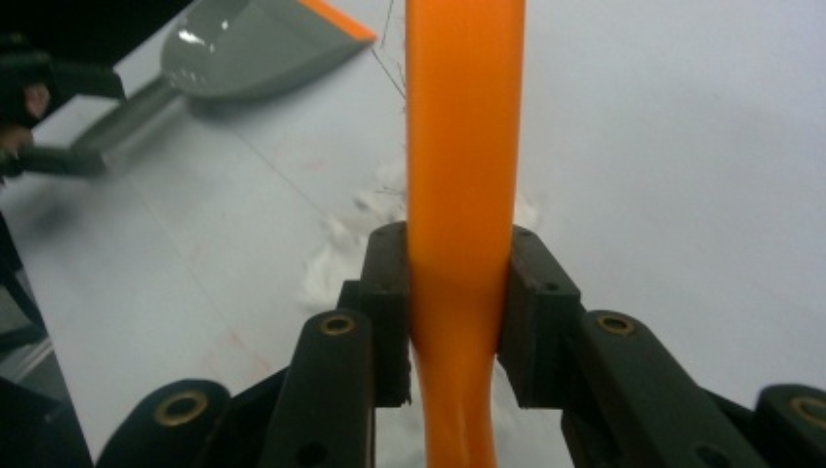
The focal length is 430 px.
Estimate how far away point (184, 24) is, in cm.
39.7
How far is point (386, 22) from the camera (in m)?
0.349
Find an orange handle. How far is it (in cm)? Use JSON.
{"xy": [462, 34], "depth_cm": 7.6}
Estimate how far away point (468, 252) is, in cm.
8.5
